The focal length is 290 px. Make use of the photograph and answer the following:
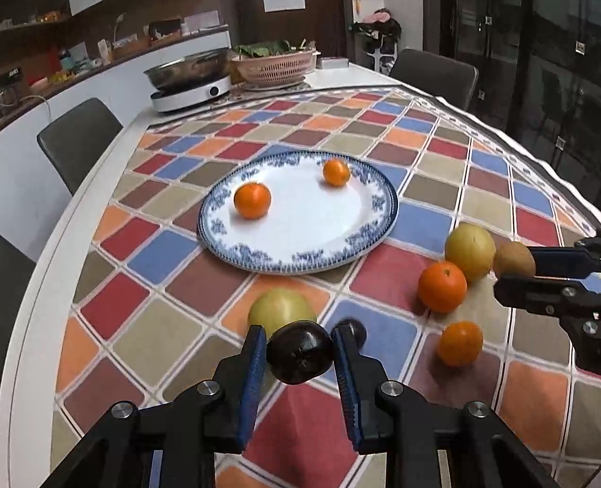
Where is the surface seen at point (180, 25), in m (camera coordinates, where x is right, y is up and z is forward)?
(-0.827, 1.537, 1.481)

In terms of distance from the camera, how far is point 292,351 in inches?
4.35

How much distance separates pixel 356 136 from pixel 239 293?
0.343m

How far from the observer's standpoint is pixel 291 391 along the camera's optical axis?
180 mm

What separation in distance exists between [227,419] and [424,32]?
2.166 meters

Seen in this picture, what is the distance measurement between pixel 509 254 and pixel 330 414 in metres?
0.147

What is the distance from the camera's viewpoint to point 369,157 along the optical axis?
40.2 cm

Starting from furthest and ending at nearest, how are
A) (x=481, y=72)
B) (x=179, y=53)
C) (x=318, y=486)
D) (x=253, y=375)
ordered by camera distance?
(x=179, y=53) → (x=481, y=72) → (x=318, y=486) → (x=253, y=375)

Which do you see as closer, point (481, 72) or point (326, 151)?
point (326, 151)

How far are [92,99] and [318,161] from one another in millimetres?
927

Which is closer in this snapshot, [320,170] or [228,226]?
[228,226]

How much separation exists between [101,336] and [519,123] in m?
1.752

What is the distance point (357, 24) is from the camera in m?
1.750

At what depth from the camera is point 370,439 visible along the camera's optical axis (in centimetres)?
6.0

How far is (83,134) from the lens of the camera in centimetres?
68.6

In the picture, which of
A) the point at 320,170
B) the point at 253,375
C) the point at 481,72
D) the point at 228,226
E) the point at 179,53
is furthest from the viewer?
the point at 179,53

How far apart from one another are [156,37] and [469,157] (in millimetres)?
2072

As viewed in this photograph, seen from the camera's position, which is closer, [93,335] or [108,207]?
[93,335]

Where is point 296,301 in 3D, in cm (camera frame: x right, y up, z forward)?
(-0.3, -3.8, 19.0)

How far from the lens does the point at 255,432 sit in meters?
0.159

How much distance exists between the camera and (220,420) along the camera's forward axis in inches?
2.57

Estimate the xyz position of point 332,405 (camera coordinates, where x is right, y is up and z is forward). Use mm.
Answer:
(21, -106, 170)

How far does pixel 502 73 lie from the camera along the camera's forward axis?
112.3 cm
